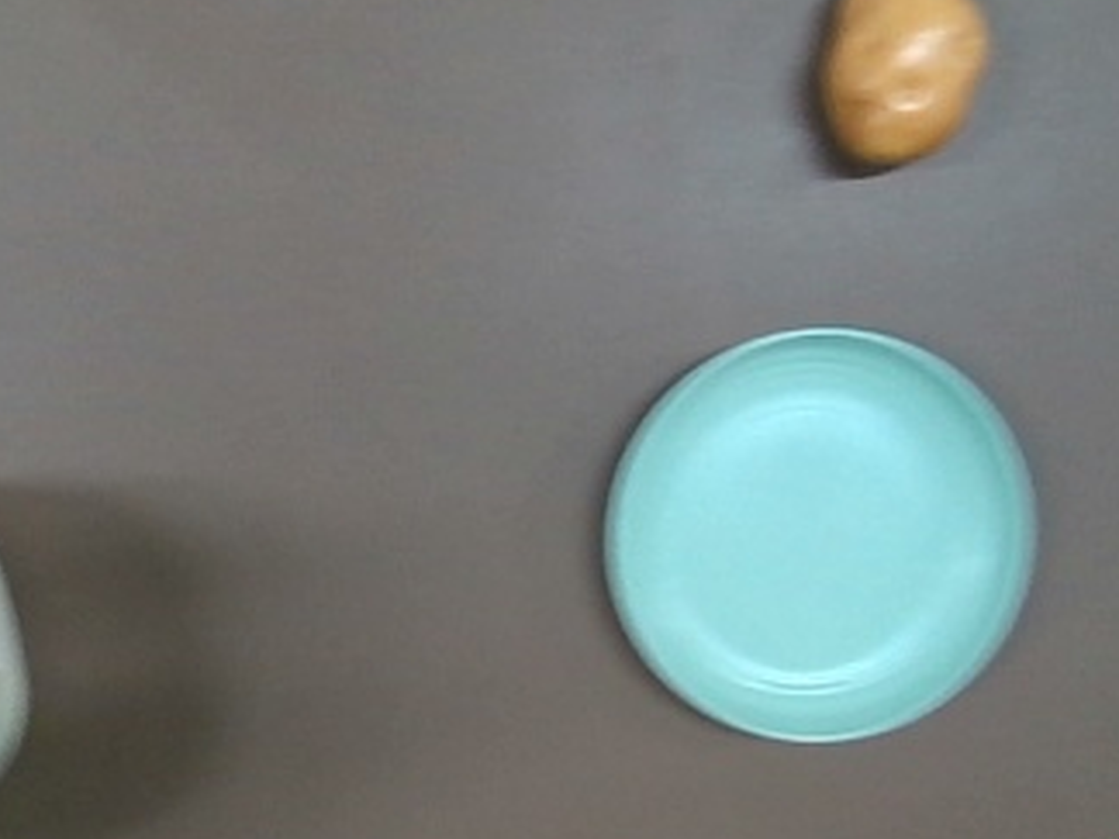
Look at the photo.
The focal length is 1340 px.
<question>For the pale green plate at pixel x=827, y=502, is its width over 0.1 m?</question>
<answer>yes</answer>
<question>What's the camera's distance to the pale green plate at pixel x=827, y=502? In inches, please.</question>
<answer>approx. 25.3 in</answer>
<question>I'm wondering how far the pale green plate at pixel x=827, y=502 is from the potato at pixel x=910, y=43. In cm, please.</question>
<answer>approx. 21.4 cm</answer>
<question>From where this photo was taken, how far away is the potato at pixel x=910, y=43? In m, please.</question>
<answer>approx. 0.581 m</answer>
